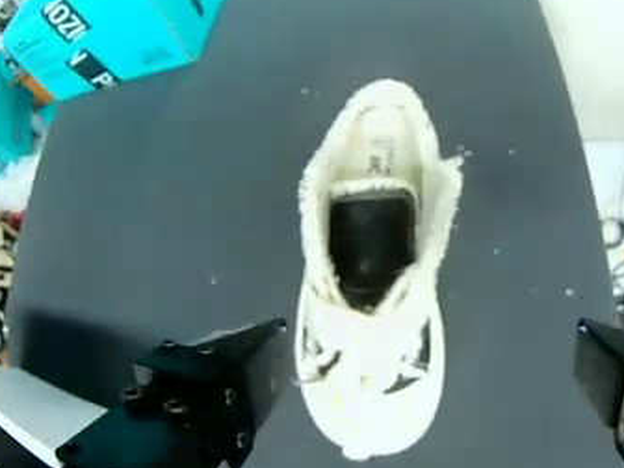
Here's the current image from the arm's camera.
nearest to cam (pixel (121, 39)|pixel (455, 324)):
pixel (455, 324)
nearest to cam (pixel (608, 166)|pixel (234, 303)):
pixel (234, 303)
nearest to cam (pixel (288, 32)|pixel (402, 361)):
pixel (402, 361)
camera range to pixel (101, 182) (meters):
0.406
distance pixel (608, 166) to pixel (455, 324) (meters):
0.905
